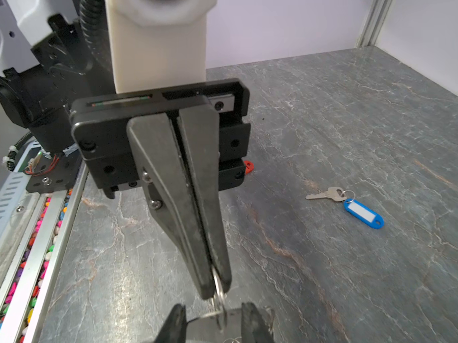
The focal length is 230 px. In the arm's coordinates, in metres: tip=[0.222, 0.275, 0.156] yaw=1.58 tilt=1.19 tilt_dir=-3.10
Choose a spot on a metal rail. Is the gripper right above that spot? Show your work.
Metal rail: pixel (12, 284)
Where the gripper would land: (209, 316)
Error right in the image ≈ -0.248 m
Error up in the image ≈ 0.074 m
Image right, in the arm's axes = (cos(yaw), sin(yaw)) = (cos(1.58), sin(1.58)) = (-0.009, 1.000)
Image up, in the arm's axes = (-sin(yaw), cos(yaw)) = (-1.000, -0.009)
Move = error right × image right + error up × image up = -0.248 × (-0.009, 1.000) + 0.074 × (-1.000, -0.009) = (-0.072, -0.249) m
Goal = tip + move = (0.222, 0.275) + (-0.072, -0.249) = (0.150, 0.026) m
Length of the move = √((-0.072)² + (-0.249)²) = 0.259 m
Lined up (within 0.02 m)? 0.259 ≥ 0.02, so no
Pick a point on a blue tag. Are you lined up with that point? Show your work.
Blue tag: pixel (364, 211)
Where the gripper would land: (209, 316)
Error right in the image ≈ 0.186 m
Error up in the image ≈ 0.143 m
Image right, in the arm's axes = (cos(yaw), sin(yaw)) = (cos(1.58), sin(1.58)) = (-0.009, 1.000)
Image up, in the arm's axes = (-sin(yaw), cos(yaw)) = (-1.000, -0.009)
Move = error right × image right + error up × image up = 0.186 × (-0.009, 1.000) + 0.143 × (-1.000, -0.009) = (-0.145, 0.185) m
Goal = tip + move = (0.222, 0.275) + (-0.145, 0.185) = (0.077, 0.460) m
Length of the move = √((-0.145)² + 0.185²) = 0.235 m
Lined up (within 0.02 m)? 0.235 ≥ 0.02, so no
